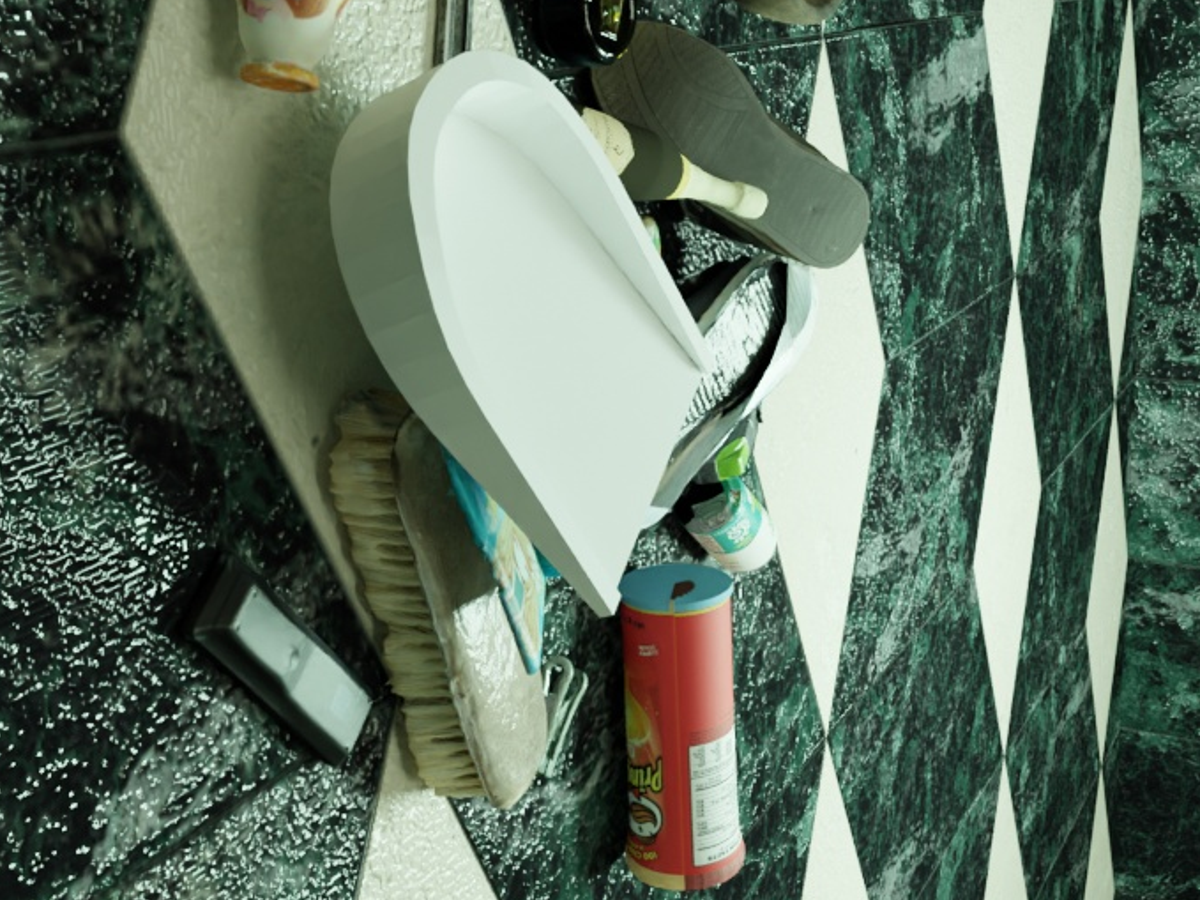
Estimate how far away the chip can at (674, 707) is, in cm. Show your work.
Edge pixels: (676, 563), (686, 890)
True span parallel to the image plane: about 23.3 cm
Apparent span = sqrt((686 - 676)^2 + (890 - 563)^2) = 327 px
Focal length: about 1620 px
Depth = focal length * true span / apparent span = 1620 * 23.3 / 327 = 115.4 cm
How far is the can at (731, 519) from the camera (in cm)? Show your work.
Edge pixels: (712, 495), (753, 572)
True span parallel to the image plane: about 6.6 cm
Apparent span = sqrt((753 - 712)^2 + (572 - 495)^2) = 87 px
Depth = focal length * true span / apparent span = 1620 * 6.6 / 87 = 122.9 cm
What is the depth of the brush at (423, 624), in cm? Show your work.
Edge pixels: (375, 392), (503, 806)
True span parallel to the image plane: about 24.0 cm
Apparent span = sqrt((503 - 375)^2 + (806 - 392)^2) = 433 px
Depth = focal length * true span / apparent span = 1620 * 24.0 / 433 = 89.8 cm
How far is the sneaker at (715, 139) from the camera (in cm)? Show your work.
Edge pixels: (618, 57), (837, 266)
True span parallel to the image plane: about 20.9 cm
Apparent span = sqrt((837 - 618)^2 + (266 - 57)^2) = 303 px
Depth = focal length * true span / apparent span = 1620 * 20.9 / 303 = 111.7 cm
